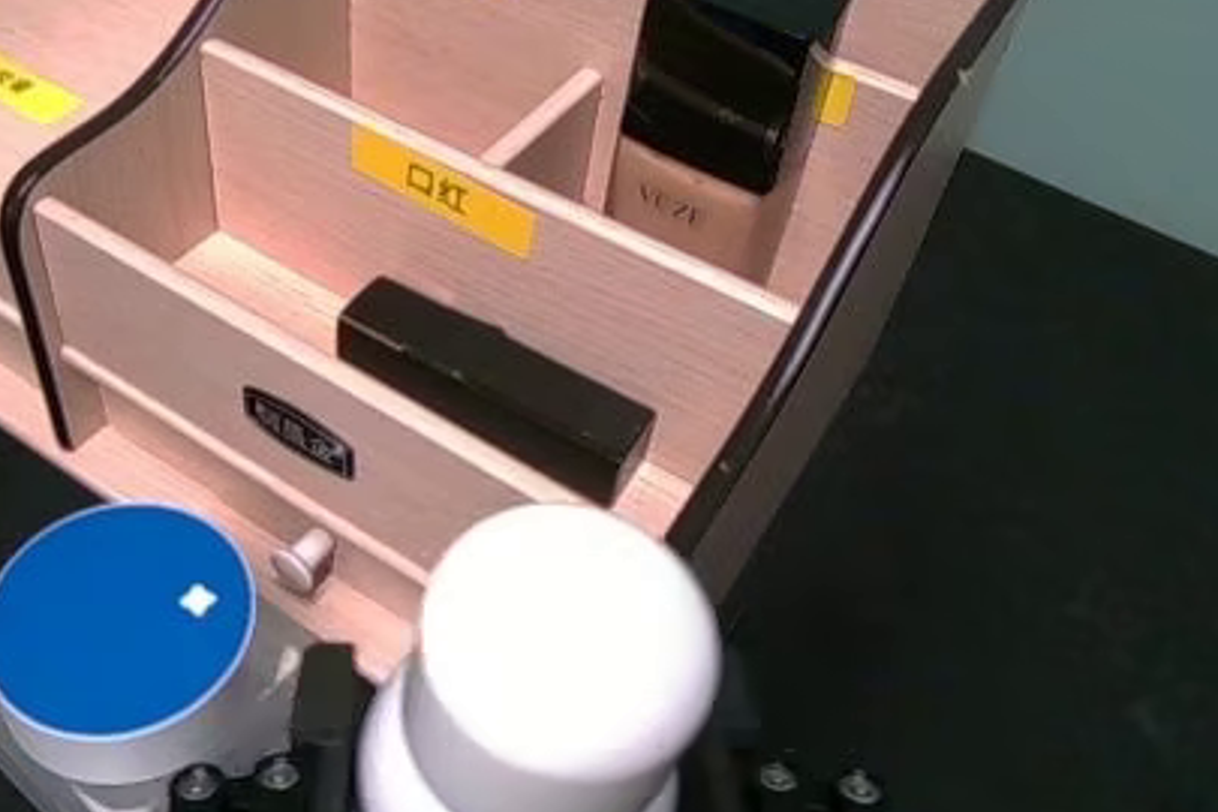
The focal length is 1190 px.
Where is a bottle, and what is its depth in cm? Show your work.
Pixel: (735, 28)
Opposite edges: (632, 81), (809, 131)
Apparent size = sqrt((809 - 632)**2 + (131 - 81)**2) = 184 px
True size ~ 3.9 cm
Distance = focal length * true size / apparent size = 1190 * 3.9 / 184 = 25.2 cm
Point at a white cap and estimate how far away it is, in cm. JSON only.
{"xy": [569, 720], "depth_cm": 12.0}
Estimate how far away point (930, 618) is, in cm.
30.7
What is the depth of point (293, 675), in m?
0.25
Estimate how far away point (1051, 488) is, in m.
0.34
